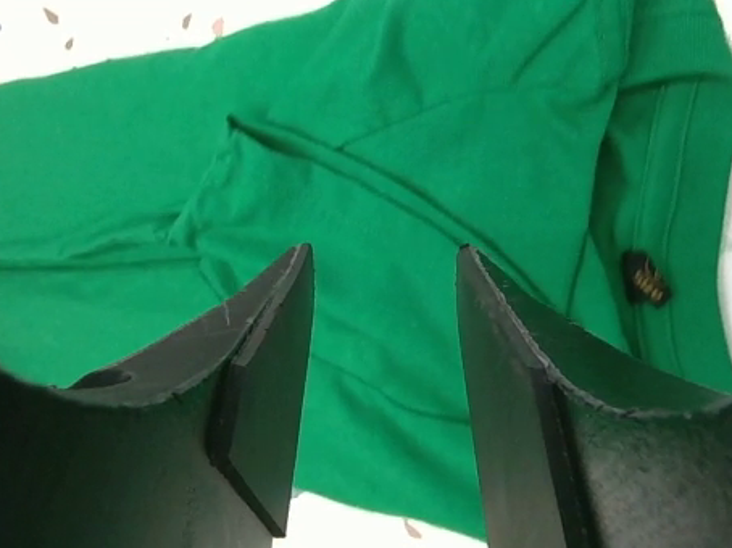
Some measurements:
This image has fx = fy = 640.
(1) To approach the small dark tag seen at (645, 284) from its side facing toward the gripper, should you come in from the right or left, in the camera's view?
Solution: left
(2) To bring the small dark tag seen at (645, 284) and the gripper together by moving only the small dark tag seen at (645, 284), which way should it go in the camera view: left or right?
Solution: left
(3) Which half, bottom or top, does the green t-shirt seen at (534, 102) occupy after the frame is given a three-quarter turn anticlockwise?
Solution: bottom
